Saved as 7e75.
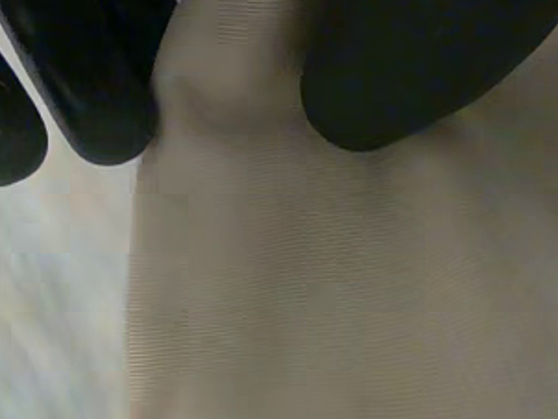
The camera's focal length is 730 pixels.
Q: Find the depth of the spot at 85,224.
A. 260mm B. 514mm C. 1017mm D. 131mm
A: B.
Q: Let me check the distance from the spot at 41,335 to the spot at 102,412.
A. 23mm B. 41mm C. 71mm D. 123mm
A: C.
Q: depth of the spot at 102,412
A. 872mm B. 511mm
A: B.
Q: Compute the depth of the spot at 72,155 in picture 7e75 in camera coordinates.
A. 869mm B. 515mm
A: B.
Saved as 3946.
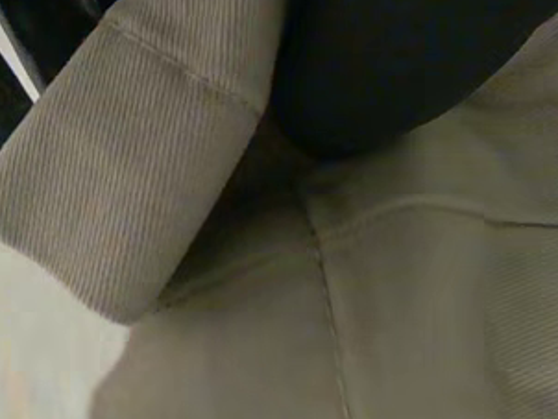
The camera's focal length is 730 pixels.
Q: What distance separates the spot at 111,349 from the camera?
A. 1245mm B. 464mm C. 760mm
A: C.
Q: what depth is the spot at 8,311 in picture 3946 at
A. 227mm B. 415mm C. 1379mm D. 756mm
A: D.
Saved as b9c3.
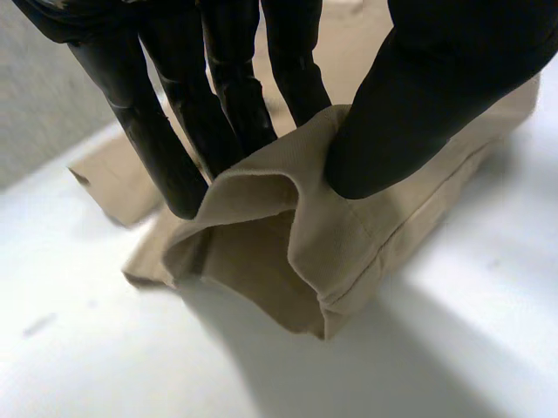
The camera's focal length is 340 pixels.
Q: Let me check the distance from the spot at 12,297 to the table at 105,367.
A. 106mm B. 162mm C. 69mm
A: B.
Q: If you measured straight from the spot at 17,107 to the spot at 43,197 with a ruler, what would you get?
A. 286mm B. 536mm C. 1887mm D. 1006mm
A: A.
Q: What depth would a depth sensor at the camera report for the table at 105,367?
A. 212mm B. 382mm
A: A.
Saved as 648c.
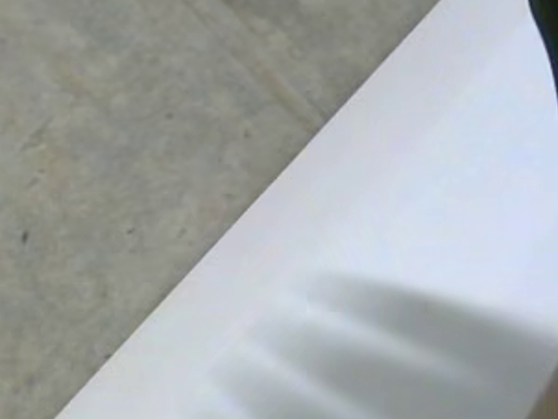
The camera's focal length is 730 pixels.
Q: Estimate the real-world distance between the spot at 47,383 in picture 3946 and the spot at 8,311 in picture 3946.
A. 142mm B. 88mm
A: B.
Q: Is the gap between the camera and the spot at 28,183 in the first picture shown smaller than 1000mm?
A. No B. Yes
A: B.
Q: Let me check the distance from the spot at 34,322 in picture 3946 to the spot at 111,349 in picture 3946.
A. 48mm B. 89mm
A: B.
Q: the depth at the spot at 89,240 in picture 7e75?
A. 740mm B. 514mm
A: B.
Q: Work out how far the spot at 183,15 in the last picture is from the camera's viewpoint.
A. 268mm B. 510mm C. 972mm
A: B.
